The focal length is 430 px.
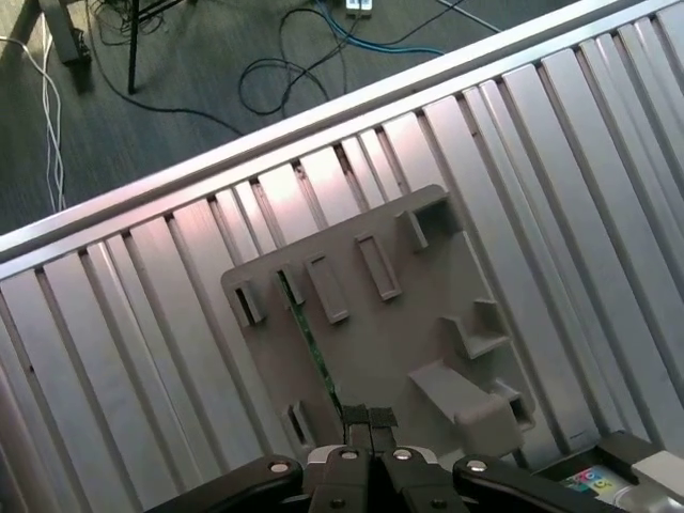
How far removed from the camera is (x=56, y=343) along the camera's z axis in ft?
1.174

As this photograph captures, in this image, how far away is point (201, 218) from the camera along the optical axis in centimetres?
36.6

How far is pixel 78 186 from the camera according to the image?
1180 mm

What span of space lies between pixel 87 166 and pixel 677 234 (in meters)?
1.320

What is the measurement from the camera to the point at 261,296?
1.170 feet

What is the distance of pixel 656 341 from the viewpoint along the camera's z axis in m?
0.376

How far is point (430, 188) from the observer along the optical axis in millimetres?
365

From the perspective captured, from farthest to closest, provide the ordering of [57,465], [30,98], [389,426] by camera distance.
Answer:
[30,98], [57,465], [389,426]

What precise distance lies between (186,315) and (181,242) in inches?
2.53

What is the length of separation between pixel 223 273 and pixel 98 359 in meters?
0.131

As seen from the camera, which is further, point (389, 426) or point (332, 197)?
point (332, 197)

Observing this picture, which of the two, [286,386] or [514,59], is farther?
[514,59]

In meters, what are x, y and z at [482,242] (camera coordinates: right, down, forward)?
(0.125, -0.018, 0.372)

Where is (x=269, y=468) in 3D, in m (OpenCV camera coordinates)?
(-0.018, 0.051, 0.105)

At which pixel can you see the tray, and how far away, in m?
(417, 321), 0.361 m

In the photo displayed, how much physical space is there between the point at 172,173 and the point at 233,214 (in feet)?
0.207

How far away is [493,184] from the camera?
0.377m

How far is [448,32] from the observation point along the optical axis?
123.6 cm
